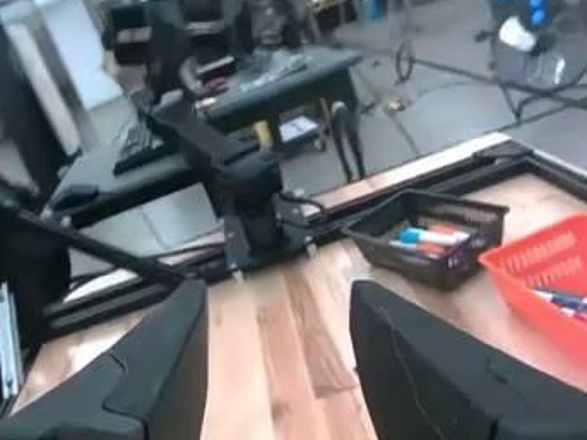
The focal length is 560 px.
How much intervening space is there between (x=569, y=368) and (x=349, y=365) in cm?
18.0

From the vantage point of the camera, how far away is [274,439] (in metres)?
0.482

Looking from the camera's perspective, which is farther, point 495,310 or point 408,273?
point 408,273

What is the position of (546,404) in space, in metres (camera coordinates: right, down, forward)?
(0.027, 0.020, 0.065)

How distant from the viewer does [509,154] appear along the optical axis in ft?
2.648

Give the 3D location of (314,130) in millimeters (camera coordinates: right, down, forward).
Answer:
(131, -617, 3878)

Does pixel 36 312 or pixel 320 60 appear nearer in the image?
pixel 36 312

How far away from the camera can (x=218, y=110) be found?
45.18 inches

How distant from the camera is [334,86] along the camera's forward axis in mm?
1214

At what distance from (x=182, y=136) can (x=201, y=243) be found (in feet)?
0.639

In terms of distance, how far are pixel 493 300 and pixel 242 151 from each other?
0.357 meters

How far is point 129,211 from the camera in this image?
117.3 centimetres

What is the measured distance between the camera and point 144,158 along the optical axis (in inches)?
49.35

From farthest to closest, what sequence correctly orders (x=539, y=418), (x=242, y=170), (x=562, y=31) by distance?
1. (x=562, y=31)
2. (x=242, y=170)
3. (x=539, y=418)

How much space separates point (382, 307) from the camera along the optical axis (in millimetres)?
95

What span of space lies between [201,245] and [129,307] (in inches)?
6.36

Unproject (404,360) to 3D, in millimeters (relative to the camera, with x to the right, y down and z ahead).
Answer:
(16, 20, 84)

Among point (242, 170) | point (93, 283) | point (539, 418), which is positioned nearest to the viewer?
point (539, 418)

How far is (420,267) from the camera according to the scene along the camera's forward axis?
60.7cm

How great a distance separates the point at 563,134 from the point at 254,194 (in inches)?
106.29

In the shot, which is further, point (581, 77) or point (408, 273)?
point (581, 77)

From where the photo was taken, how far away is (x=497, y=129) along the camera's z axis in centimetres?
328.9

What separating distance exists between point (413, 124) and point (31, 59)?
2.929 m
